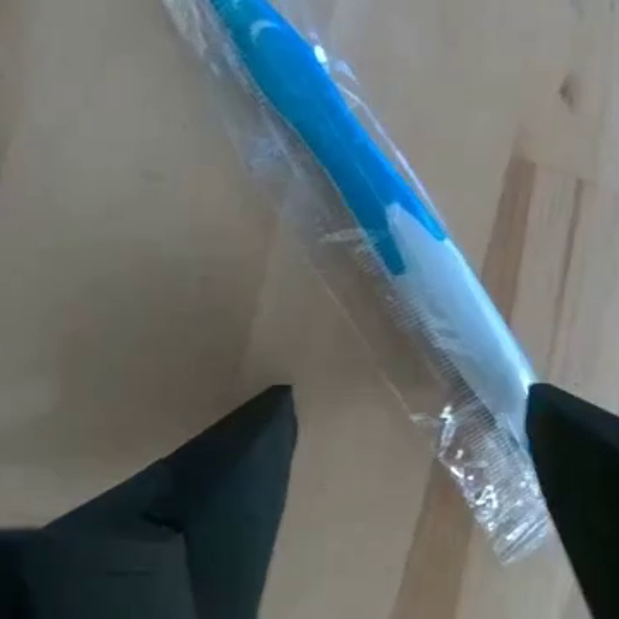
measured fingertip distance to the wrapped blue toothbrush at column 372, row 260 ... 30 mm
